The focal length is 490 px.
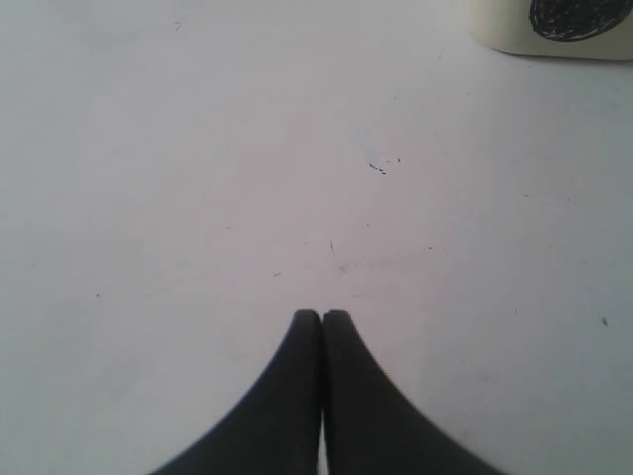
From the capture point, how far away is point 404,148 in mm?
325

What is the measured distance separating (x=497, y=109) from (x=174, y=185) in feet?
0.752

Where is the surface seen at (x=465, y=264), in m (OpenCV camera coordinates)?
(0.080, 0.026, 0.261)

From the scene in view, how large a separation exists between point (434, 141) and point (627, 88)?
156mm

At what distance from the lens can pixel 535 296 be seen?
0.809 feet

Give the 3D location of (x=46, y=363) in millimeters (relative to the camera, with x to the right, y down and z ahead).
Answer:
(-127, 70, 233)

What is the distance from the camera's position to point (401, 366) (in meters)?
0.224

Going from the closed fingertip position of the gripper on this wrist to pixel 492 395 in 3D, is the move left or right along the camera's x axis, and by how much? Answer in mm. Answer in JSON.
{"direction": "right", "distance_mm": 76}

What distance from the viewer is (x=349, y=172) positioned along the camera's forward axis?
1.022ft

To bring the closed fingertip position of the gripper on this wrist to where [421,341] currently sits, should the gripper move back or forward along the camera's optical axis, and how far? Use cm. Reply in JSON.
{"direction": "forward", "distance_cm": 11.2}

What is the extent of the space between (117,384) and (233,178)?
0.139 metres

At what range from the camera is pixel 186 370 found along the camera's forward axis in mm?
227

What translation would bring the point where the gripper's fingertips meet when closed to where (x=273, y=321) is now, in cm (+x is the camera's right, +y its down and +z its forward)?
(-2.2, 2.1, 12.3)

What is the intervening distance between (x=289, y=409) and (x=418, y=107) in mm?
310

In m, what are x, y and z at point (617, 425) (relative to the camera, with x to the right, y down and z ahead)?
(0.126, 0.087, 0.205)

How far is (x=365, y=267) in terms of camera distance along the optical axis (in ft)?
0.858

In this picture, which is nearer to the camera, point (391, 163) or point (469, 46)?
point (391, 163)

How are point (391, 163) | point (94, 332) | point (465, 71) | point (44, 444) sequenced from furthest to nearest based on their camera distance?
1. point (465, 71)
2. point (391, 163)
3. point (94, 332)
4. point (44, 444)

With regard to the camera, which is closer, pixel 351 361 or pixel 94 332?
pixel 351 361

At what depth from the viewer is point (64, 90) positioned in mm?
389

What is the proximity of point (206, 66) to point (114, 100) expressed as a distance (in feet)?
0.255

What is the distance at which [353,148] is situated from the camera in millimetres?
327

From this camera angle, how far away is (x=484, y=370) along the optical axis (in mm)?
222

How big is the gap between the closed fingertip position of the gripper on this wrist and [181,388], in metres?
0.128

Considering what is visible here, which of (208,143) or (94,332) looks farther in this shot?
(208,143)

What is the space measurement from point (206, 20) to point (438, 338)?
0.366 m

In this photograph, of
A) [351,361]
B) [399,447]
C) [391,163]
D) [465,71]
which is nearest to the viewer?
[399,447]
